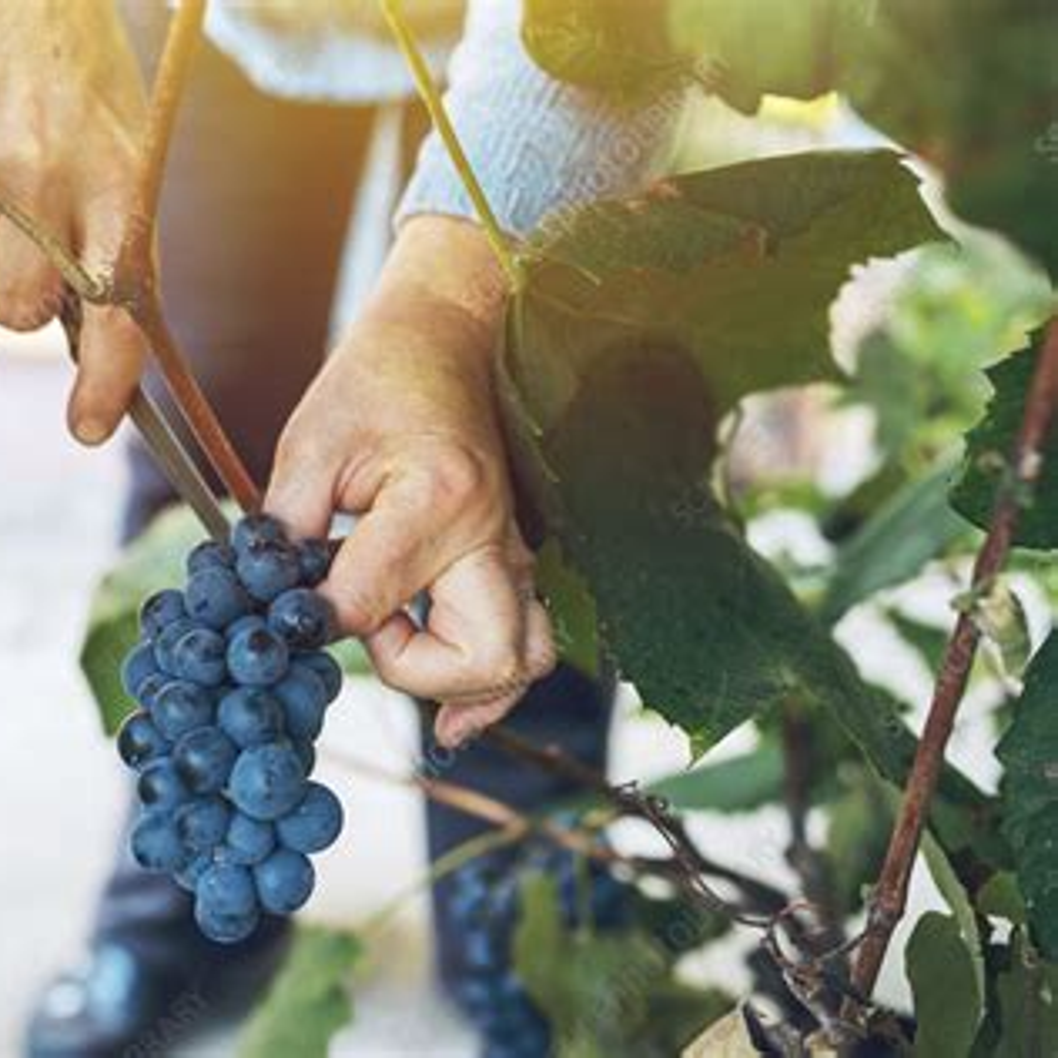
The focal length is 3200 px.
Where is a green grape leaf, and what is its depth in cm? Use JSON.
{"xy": [664, 400], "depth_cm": 85.3}
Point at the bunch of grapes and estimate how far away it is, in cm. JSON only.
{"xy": [236, 728], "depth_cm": 71.7}
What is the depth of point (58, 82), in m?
0.83
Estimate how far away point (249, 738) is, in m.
0.72
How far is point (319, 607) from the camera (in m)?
0.75
